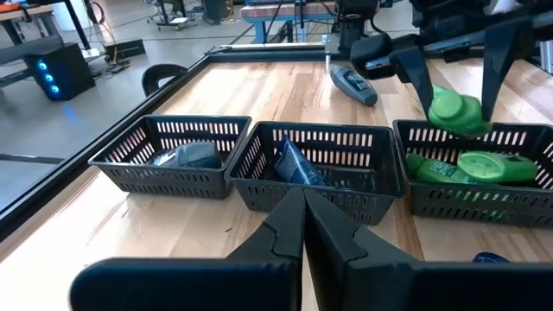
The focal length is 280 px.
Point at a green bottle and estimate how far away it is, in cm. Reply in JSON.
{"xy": [455, 108], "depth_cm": 23.7}
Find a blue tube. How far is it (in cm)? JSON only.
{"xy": [296, 171], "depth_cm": 30.2}
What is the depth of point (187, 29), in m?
5.654
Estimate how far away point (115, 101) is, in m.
3.171
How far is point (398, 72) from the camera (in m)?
0.283
